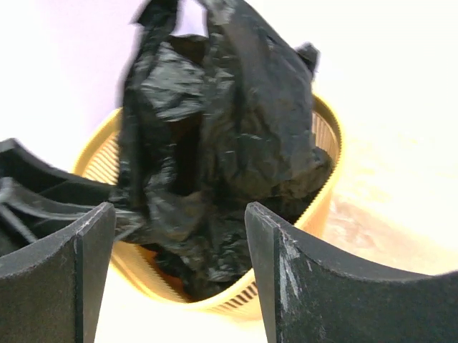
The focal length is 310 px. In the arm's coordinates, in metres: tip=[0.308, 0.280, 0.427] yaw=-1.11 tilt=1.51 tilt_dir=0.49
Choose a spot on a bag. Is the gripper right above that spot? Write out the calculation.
Bag: at (218, 128)
Spot straight below the gripper: (233, 297)
Error right in the picture ≈ 0.017 m, after correcting for the viewing angle (in raw pixels, the point is left of the landing spot)
Error up in the picture ≈ 0.097 m
Picture right, in the arm's axes = (cos(yaw), sin(yaw)) = (cos(-1.11), sin(-1.11)) = (0.445, -0.896)
Picture up, in the arm's axes = (-sin(yaw), cos(yaw)) = (0.896, 0.445)
Move = error right × picture right + error up × picture up = 0.017 × (0.445, -0.896) + 0.097 × (0.896, 0.445) = (0.094, 0.028) m
Target = tip + move = (0.308, 0.280) + (0.094, 0.028) = (0.402, 0.308) m
Length of the move = √(0.094² + 0.028²) = 0.098 m
Lined up (within 0.02 m)? 0.098 ≥ 0.02, so no
